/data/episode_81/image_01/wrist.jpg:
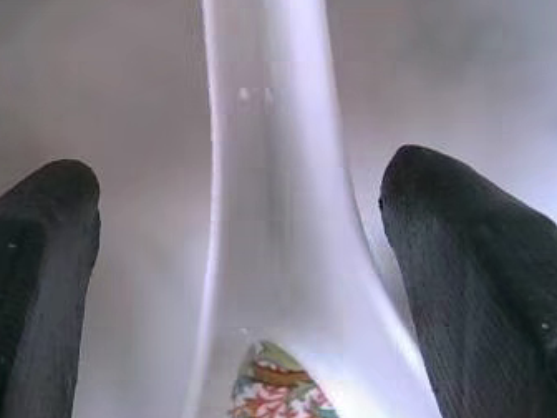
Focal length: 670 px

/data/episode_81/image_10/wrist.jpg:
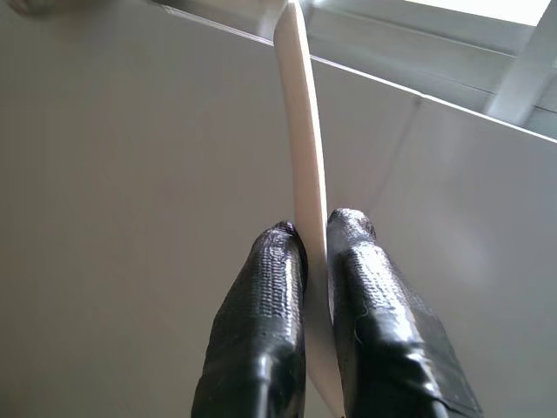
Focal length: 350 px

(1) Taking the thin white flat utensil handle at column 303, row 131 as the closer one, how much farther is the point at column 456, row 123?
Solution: 81 millimetres
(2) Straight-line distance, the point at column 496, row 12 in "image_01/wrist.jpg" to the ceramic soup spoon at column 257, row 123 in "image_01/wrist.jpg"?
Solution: 45 millimetres
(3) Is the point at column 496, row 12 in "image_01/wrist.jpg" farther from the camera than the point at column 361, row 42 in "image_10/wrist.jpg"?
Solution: no
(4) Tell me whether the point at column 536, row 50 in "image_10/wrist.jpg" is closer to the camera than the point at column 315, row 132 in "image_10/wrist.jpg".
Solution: no
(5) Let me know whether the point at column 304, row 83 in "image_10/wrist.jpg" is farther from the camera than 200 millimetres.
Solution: no
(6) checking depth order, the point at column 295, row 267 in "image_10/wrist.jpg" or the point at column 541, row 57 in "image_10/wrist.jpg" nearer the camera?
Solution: the point at column 295, row 267 in "image_10/wrist.jpg"
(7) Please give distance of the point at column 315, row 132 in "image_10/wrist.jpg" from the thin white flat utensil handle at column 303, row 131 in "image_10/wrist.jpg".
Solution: 3 millimetres
